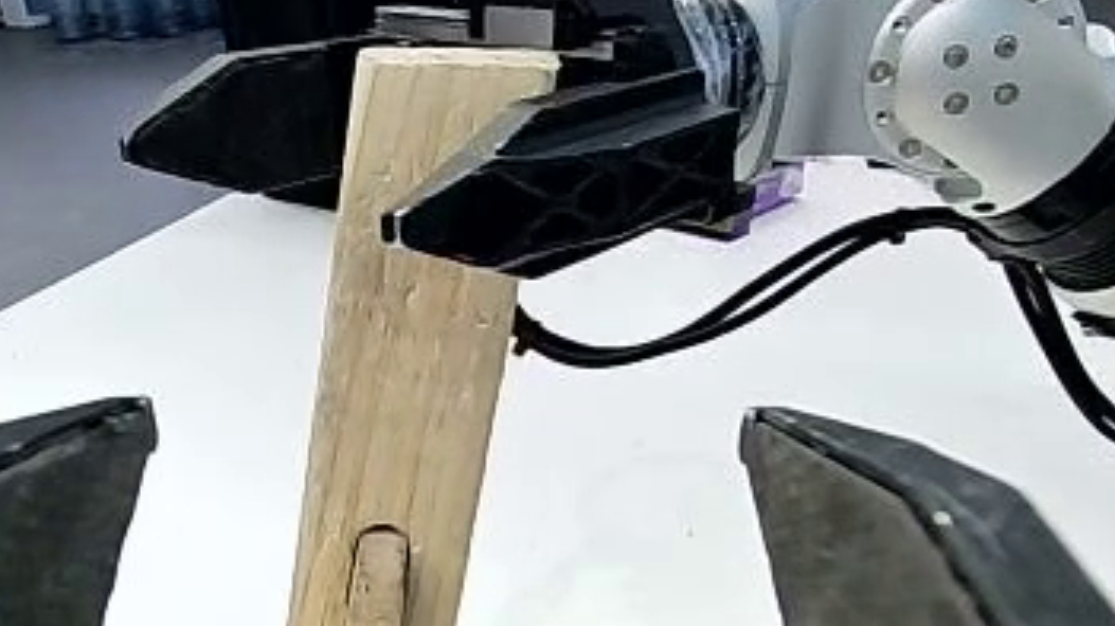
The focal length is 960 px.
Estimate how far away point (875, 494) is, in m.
0.077
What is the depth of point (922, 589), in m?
0.074
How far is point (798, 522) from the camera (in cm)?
9.0
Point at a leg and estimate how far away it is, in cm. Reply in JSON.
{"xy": [417, 332], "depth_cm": 20.1}
